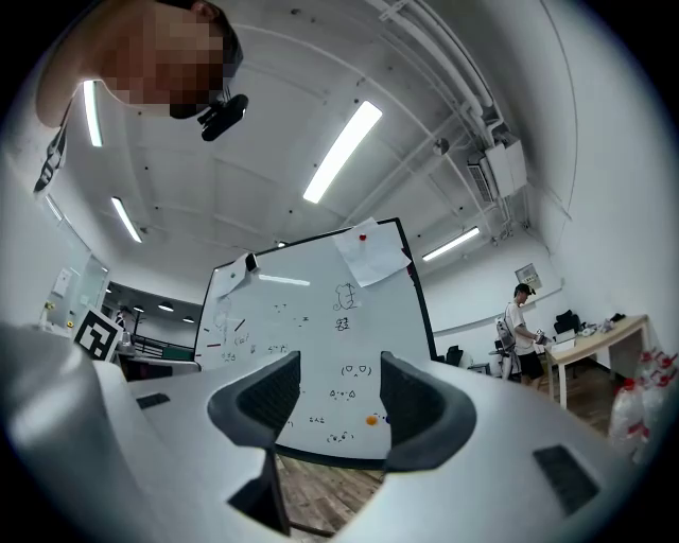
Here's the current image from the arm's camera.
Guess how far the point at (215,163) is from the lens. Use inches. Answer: 77.3 in
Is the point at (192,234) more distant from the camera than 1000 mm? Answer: Yes
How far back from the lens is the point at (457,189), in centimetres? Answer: 218.7 cm
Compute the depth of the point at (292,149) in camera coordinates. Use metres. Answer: 1.950 m
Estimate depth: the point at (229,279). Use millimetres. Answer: 838 mm
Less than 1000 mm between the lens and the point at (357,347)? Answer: Yes
